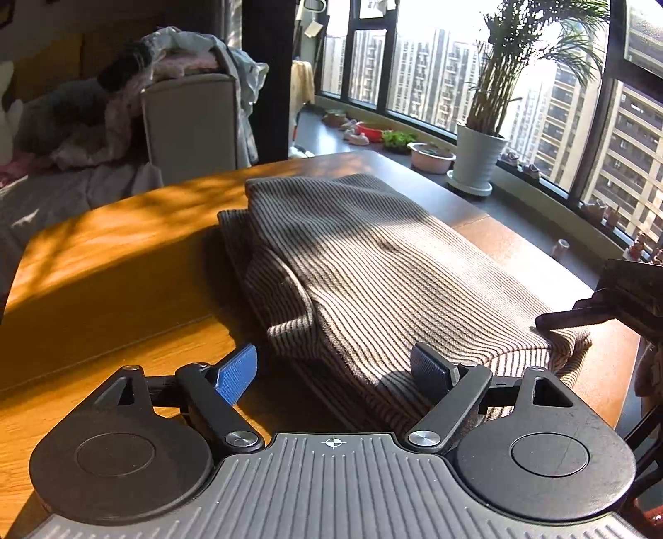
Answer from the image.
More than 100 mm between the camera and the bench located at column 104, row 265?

Yes.

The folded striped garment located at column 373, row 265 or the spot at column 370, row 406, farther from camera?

The folded striped garment located at column 373, row 265.

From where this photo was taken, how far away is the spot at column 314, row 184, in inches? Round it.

11 in.

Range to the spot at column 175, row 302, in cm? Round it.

22 cm.

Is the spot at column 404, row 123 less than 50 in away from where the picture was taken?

No.

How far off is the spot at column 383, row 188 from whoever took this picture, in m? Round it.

0.33 m.

